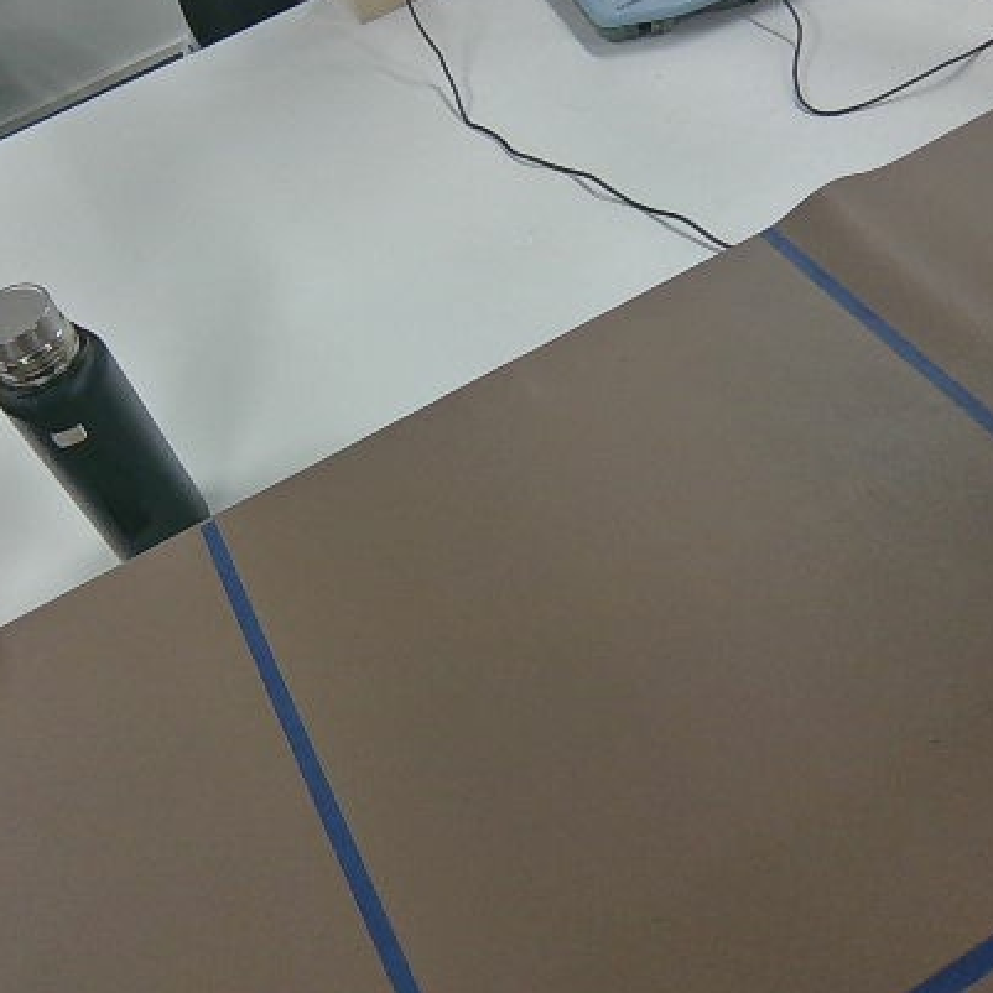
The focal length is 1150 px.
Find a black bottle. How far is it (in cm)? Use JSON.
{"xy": [65, 390], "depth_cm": 65.8}
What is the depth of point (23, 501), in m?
0.866
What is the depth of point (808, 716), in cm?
54.0
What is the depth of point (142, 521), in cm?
73.5
